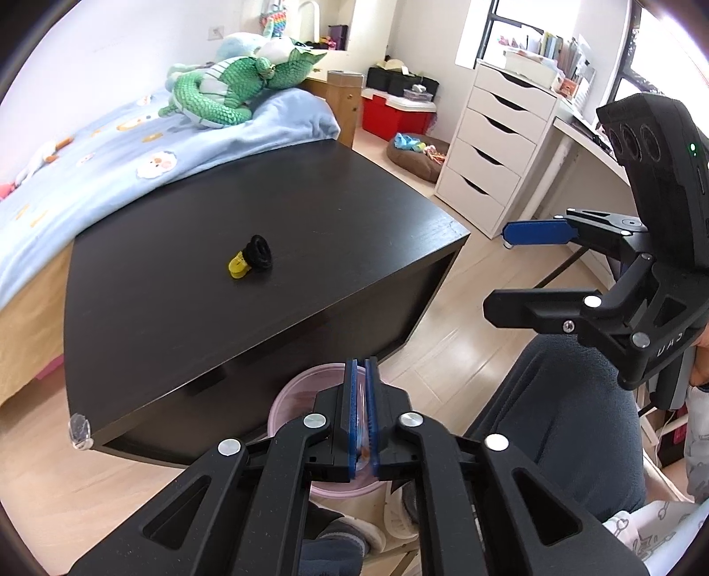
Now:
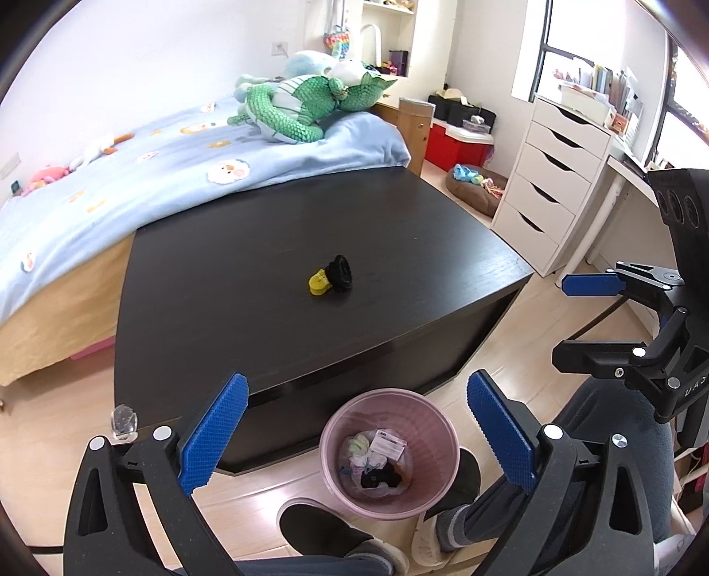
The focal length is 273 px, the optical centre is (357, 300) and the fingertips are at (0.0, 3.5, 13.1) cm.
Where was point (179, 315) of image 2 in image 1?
[116, 316]
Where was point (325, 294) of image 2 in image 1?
[245, 276]
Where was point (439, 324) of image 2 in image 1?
[367, 294]
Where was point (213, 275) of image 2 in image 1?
[144, 271]
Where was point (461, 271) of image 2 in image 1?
[391, 238]
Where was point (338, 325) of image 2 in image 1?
[259, 306]
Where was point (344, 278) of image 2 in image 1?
[262, 258]
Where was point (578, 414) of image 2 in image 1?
[522, 379]
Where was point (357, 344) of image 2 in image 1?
[279, 323]
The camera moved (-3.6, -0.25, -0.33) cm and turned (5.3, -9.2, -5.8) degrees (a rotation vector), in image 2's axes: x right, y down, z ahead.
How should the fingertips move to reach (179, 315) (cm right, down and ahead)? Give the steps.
In image 1: (116, 316)
Lens distortion: too large to triangulate
Depth ≈ 26.6 cm
Right of the camera ≈ -20.6 cm
Down from the camera ≈ 1.8 cm
Offset = (right, down, depth) - fingertips = (-20.6, 1.8, 26.6) - (0.0, 3.5, 13.1) = (-20.6, -1.7, 13.5) cm
Would closing now pinch that exact spot? no
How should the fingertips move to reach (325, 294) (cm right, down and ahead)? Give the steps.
In image 1: (245, 276)
Lens distortion: too large to triangulate
Depth ≈ 30.2 cm
Right of the camera = (x - centre x) · depth / focal length = (325 - 357) · 30.2 / 273 = -3.5 cm
Down from the camera = (y - centre y) · depth / focal length = (294 - 300) · 30.2 / 273 = -0.7 cm
Offset = (right, down, depth) - fingertips = (-3.5, -0.7, 30.2) - (0.0, 3.5, 13.1) = (-3.5, -4.2, 17.1) cm
Would closing now pinch that exact spot? no
